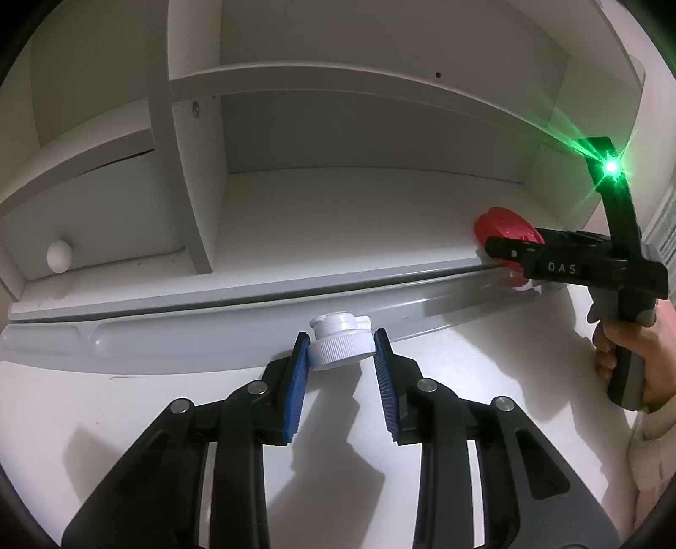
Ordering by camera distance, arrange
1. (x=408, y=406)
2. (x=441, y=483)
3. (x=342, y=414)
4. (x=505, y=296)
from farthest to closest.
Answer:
(x=505, y=296) > (x=342, y=414) > (x=408, y=406) > (x=441, y=483)

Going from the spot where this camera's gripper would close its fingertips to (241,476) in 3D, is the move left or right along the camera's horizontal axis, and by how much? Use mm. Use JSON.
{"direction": "left", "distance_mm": 23}

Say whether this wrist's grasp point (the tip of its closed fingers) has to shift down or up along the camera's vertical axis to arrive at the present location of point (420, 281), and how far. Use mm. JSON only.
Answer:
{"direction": "up", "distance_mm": 32}

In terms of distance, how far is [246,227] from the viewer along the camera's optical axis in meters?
0.187

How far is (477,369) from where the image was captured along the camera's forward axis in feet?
0.423

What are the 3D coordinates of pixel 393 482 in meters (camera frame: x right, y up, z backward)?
(0.024, -0.090, -0.086)

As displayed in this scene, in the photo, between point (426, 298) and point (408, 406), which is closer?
point (408, 406)

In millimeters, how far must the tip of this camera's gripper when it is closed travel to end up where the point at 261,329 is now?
45

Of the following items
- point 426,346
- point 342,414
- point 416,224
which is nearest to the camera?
point 342,414

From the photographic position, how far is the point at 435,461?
4.8cm

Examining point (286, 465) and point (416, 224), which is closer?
point (286, 465)

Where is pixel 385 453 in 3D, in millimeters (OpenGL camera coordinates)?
(21, -79, -96)

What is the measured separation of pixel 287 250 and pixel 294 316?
5.1cm

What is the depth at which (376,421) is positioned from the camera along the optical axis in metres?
0.107

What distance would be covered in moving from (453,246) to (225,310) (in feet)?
0.585

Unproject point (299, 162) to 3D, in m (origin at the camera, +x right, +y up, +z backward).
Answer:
(-0.045, 0.132, -0.274)

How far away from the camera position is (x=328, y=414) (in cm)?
10.7

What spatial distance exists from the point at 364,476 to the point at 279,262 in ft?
0.441

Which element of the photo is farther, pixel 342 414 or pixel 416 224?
pixel 416 224

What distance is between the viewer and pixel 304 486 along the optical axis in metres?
0.082

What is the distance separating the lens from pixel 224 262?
0.528ft

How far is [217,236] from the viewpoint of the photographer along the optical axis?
0.177 metres

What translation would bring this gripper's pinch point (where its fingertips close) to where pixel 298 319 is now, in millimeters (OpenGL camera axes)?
(-23, 11, -17)

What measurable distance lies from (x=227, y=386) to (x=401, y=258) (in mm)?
140

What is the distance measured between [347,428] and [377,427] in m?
0.014

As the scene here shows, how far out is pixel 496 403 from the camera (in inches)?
2.55

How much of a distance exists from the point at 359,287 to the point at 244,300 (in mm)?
71
